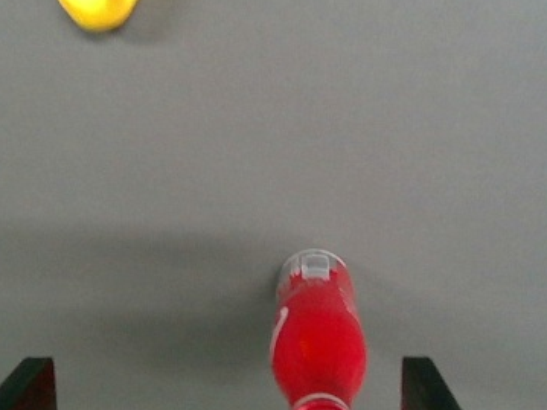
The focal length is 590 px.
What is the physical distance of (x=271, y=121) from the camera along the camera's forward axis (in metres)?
0.39

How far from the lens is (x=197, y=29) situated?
0.37m

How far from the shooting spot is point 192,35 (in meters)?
0.38

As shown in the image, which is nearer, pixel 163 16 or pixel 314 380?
pixel 314 380

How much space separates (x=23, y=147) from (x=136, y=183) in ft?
0.27

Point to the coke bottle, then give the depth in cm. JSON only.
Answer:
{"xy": [320, 372], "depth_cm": 27.0}

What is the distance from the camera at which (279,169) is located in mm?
397

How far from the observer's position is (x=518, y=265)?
0.41 metres

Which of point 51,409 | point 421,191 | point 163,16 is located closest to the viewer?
point 51,409

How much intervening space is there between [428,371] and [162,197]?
298mm

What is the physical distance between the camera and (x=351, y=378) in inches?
10.76

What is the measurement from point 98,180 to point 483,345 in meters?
0.29

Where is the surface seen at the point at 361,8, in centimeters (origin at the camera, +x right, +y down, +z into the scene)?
(5.6, -12.6, 37.0)

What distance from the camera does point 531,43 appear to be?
0.37m

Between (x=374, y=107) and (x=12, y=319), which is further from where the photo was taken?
(x=12, y=319)

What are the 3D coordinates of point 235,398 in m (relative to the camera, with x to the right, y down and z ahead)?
(-0.028, 0.142, 0.440)

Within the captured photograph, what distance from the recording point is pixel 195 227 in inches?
16.06
